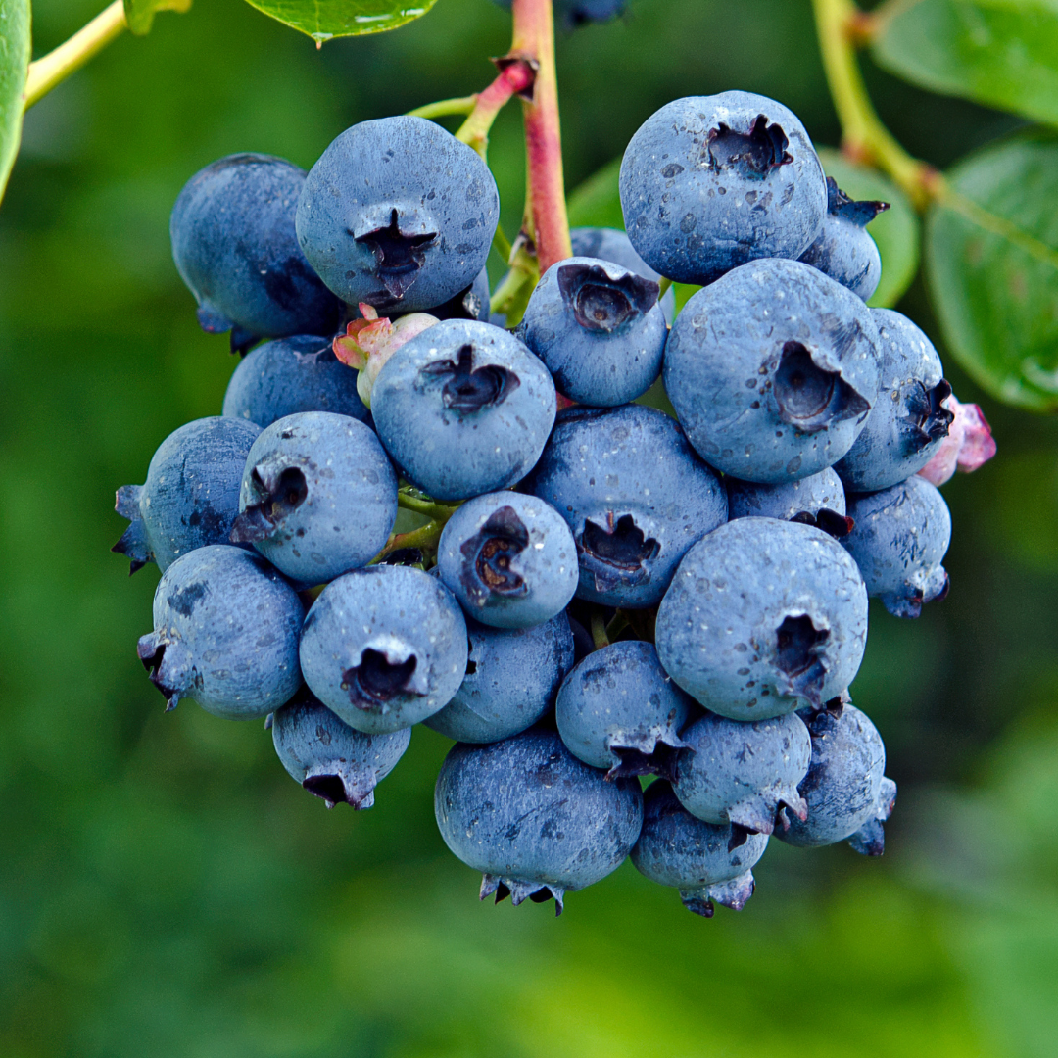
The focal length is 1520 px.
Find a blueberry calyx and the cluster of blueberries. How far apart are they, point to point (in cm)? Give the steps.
Blueberry calyx: pixel (472, 382), depth ≈ 11.4 cm
Cluster of blueberries: pixel (553, 499), depth ≈ 11.9 cm
Gap in the image plane ≈ 1.1 cm
Depth gap = 11.9 − 11.4 = 0.5 cm
Distance = √(gap in the image plane² + depth gap²) = √(1.1² + 0.5²) = 1.2 cm
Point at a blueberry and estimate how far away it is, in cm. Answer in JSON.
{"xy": [772, 371], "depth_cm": 11.5}
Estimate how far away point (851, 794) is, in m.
0.127
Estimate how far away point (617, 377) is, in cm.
11.9
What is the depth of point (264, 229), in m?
0.135
